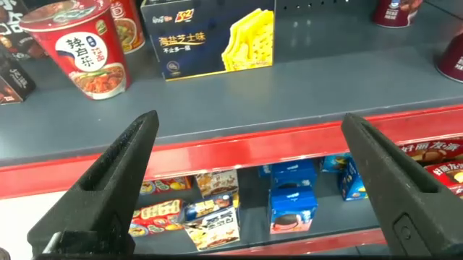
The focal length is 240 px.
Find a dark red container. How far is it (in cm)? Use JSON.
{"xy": [451, 62], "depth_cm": 30.0}
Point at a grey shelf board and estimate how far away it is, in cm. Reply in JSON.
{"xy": [354, 66], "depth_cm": 33.9}
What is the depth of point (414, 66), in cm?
32.9
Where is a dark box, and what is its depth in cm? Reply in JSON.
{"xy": [211, 35], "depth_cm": 29.9}
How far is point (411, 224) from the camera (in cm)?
7.3
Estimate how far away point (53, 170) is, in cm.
25.9
